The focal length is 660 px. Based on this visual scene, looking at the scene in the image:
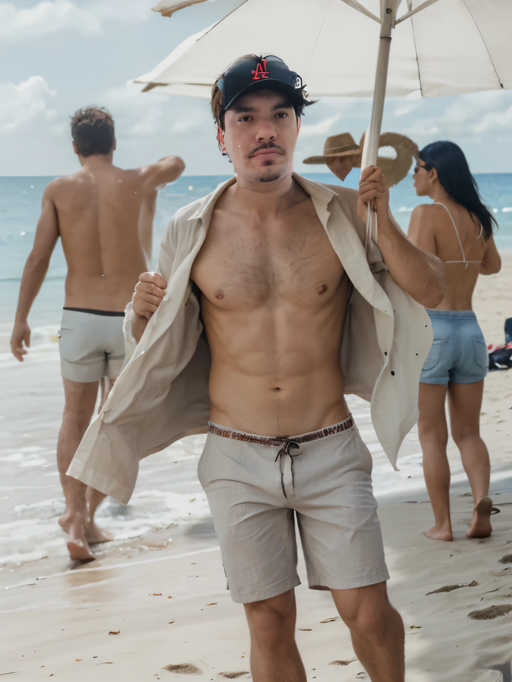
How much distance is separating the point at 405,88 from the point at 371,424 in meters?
4.69

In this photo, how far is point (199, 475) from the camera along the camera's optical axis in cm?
214

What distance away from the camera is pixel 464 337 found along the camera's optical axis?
3.47 metres

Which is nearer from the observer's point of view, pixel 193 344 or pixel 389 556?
pixel 193 344

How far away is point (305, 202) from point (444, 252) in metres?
1.66

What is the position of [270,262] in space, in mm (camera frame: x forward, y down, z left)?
(2000, -237, -44)

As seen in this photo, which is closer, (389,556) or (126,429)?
(126,429)

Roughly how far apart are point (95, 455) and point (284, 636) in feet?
2.51

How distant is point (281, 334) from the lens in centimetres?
199

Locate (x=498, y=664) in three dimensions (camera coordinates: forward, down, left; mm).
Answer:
(2250, 1096, -821)

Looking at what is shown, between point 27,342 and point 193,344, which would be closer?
point 193,344

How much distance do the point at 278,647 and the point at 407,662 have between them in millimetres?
750

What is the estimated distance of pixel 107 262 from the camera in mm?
3881

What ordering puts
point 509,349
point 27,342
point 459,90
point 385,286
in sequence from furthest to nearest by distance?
point 509,349 → point 27,342 → point 459,90 → point 385,286

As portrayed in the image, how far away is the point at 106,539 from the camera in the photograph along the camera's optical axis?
3994 mm

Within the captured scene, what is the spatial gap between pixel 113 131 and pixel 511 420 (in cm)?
437

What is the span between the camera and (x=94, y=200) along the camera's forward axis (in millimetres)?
3875

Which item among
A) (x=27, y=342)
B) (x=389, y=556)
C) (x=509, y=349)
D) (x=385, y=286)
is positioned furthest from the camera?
(x=509, y=349)

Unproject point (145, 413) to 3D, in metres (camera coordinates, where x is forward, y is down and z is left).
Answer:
(2.11, 0.23, 0.35)

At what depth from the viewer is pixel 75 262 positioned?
387cm

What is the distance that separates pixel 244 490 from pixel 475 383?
201cm

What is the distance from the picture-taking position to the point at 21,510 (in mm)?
4820

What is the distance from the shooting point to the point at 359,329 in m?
2.16
